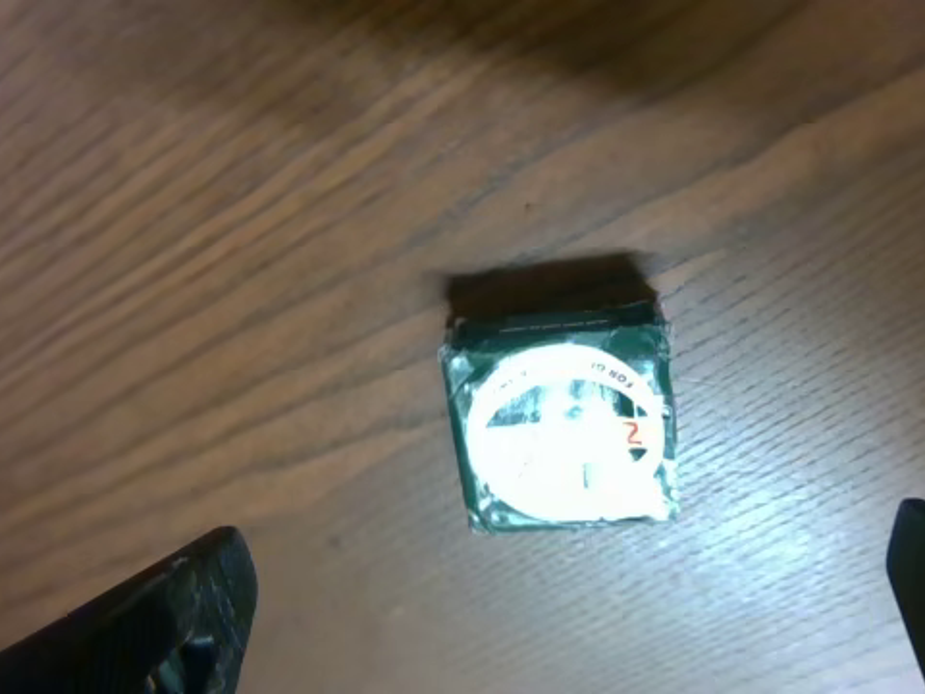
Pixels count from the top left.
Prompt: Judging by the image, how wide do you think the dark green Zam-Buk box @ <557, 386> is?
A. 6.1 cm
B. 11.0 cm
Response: A

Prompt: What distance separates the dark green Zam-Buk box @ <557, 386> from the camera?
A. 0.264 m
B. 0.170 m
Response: B

